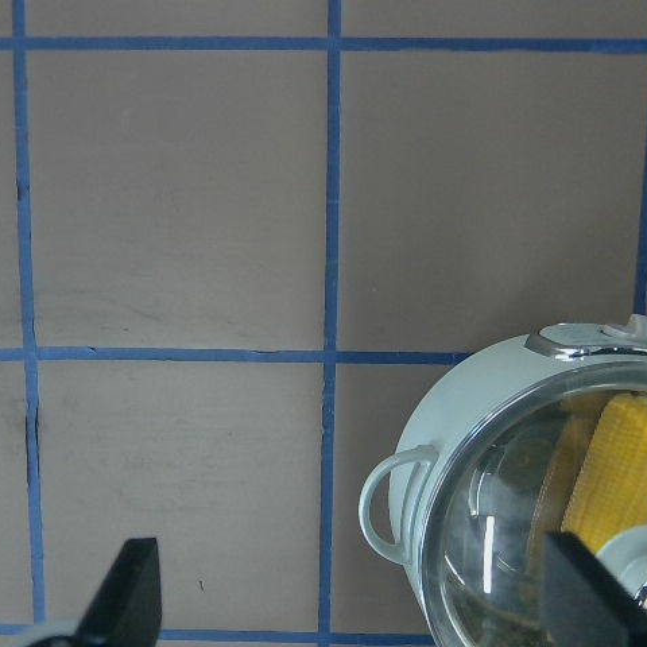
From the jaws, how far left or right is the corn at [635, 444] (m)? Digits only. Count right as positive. 0.207
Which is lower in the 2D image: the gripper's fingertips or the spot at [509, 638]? the spot at [509, 638]
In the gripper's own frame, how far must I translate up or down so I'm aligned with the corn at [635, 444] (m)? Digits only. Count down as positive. 0.045
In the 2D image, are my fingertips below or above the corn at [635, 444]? below
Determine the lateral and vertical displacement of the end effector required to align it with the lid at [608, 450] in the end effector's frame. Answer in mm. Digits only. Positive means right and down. [194, 52]
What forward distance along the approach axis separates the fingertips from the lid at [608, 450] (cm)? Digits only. 24.7
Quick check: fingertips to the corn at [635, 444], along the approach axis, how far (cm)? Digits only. 23.8
